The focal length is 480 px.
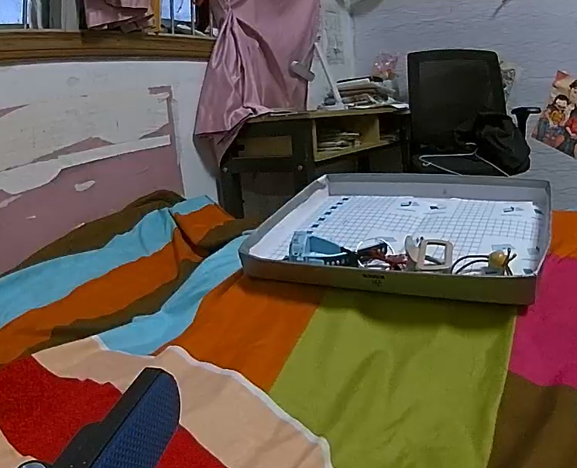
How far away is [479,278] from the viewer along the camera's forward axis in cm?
41.1

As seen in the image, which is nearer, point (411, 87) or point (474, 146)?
point (474, 146)

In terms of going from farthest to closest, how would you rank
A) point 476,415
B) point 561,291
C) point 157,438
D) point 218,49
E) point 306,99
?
point 306,99, point 218,49, point 561,291, point 476,415, point 157,438

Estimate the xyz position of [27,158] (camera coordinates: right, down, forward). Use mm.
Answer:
(-635, -175, 1013)

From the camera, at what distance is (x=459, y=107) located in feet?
6.38

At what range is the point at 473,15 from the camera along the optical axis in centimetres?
202.8

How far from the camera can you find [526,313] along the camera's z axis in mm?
408

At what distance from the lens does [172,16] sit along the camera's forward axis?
141.1cm

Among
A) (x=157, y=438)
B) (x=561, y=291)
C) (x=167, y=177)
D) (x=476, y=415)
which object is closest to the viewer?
(x=157, y=438)

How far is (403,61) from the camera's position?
2276mm

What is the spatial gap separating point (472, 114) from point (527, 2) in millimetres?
672

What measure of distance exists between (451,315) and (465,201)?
0.781ft

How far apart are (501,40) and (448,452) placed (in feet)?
7.15

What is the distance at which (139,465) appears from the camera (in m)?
0.09

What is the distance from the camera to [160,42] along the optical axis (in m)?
1.33

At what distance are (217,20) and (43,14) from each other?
677 millimetres

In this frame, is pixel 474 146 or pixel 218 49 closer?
pixel 218 49

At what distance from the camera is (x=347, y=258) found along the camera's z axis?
0.52m

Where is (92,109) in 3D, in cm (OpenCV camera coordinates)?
(-53.1, -32.4, 116.4)

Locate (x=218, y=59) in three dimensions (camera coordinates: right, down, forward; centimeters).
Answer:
(-25.0, -58.3, 152.2)

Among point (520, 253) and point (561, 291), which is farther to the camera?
point (520, 253)

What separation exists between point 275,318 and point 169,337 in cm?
15.3

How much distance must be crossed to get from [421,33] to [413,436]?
2257mm
